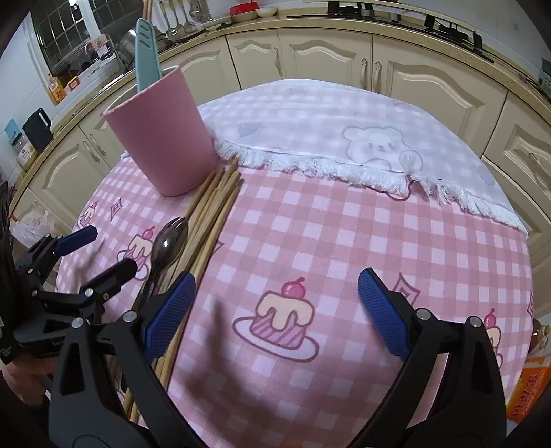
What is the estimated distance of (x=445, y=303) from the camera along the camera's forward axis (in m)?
0.099

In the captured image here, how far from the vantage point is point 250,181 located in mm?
189

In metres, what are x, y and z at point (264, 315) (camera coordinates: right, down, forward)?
(-0.008, 0.065, 0.123)

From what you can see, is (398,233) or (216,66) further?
(216,66)

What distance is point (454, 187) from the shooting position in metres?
0.139

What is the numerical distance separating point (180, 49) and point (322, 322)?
1164 mm

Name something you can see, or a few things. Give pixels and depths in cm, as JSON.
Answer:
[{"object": "pink checked cloth", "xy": [310, 241], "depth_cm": 14.7}, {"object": "white fringed cloth", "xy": [344, 138], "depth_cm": 19.9}]

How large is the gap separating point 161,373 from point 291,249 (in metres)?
0.135

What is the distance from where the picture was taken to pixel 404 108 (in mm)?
218

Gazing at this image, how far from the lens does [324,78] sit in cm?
66.0

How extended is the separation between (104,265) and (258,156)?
0.202m

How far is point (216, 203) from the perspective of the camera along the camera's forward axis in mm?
176

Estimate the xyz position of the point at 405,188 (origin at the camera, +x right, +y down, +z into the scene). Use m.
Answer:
(0.103, -0.019, 0.149)

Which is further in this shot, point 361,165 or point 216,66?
point 216,66

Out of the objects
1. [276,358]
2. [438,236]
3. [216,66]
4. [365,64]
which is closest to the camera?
[276,358]

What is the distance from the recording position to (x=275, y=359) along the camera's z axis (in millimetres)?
105

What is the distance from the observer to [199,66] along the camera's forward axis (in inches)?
33.75

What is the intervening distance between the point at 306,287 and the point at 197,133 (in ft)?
0.521
